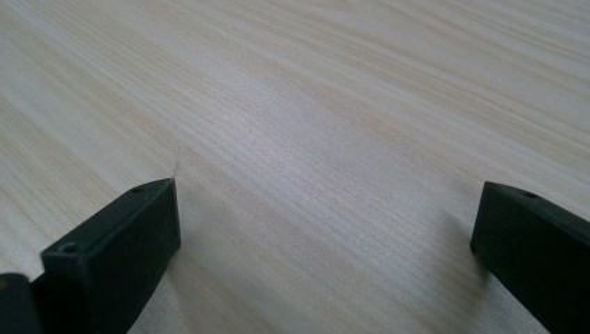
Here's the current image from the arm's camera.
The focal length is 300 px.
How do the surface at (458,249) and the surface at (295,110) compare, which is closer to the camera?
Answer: The surface at (458,249).
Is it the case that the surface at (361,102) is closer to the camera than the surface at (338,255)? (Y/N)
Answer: N.
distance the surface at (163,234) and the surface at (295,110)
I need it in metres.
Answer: 0.069 metres.
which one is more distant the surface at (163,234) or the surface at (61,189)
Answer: The surface at (61,189).
